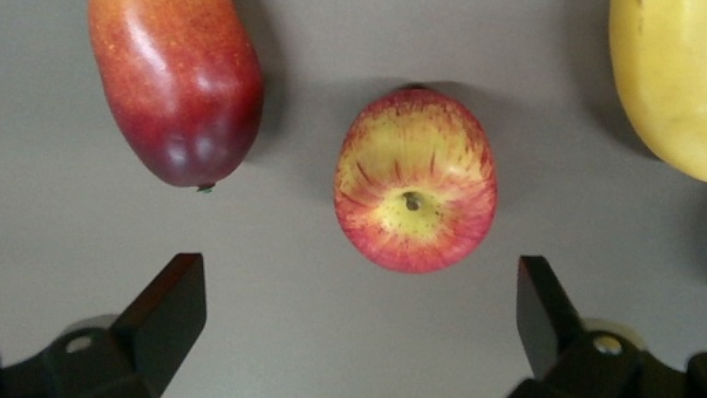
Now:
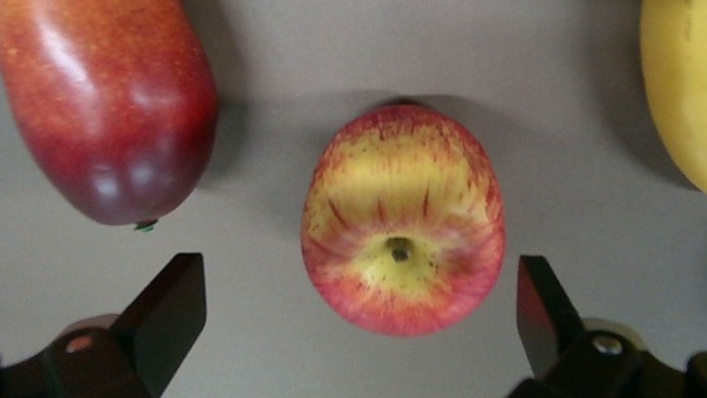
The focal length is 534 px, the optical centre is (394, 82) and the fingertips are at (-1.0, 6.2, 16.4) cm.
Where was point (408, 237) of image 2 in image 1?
[419, 191]
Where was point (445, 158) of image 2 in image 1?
[448, 129]
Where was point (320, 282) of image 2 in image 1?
[349, 227]
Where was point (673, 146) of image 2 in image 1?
[635, 120]
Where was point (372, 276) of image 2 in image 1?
[390, 223]
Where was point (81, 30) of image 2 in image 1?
[164, 30]
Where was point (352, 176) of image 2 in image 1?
[374, 143]
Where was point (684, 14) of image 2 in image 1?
[637, 14]
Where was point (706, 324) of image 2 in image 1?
[673, 277]
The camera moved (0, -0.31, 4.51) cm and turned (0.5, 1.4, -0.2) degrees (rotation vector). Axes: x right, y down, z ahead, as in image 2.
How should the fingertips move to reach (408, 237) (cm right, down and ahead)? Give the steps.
Same point in image 1: (419, 191)
Lens distortion: small
Without the rotation = (419, 191) rotated by (-0.5, -1.4, 0.2) degrees = (406, 196)
Disparity in y = 196 − 237 = -41 px
Pixels from centre = 196 − 82 = 114 px
Depth = (focal length × move down − pixels from centre × move ahead) ÷ disparity = (534 × (-0.31) − 114 × 4.51) ÷ (-41) = (-165.54 − 514.14) ÷ (-41) = -679.68 ÷ (-41) = 16.6 cm
Right of the camera = (x − centre x) × depth ÷ focal length = (408 − 394) × 16.6 ÷ 534 = 0.4 cm
Down from the camera = (y − centre y) × depth ÷ focal length = (237 − 82) × 16.6 ÷ 534 = 4.8 cm
Offset = (right, down, depth) − fingertips = (0.4, 4.8, 16.6) − (-1.0, 6.2, 16.4) = (1.4, -1.4, 0.2) cm
Between the fingers? maybe
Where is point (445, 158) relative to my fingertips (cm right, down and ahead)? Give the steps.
Same point in image 1: (448, 129)
Lens distortion: small
Without the rotation = (448, 129) rotated by (-0.5, -1.4, 0.2) degrees = (435, 134)
Disparity in y = 134 − 158 = -24 px
Pixels from centre = 134 − 82 = 52 px
Depth = (focal length × move down − pixels from centre × move ahead) ÷ disparity = (534 × (-0.31) − 52 × 4.51) ÷ (-24) = (-165.54 − 234.52) ÷ (-24) = -400.06 ÷ (-24) = 16.7 cm
Right of the camera = (x − centre x) × depth ÷ focal length = (445 − 394) × 16.7 ÷ 534 = 1.6 cm
Down from the camera = (y − centre y) × depth ÷ focal length = (158 − 82) × 16.7 ÷ 534 = 2.4 cm
Offset = (right, down, depth) − fingertips = (1.6, 2.4, 16.7) − (-1.0, 6.2, 16.4) = (2.6, -3.8, 0.3) cm
Between the fingers? no
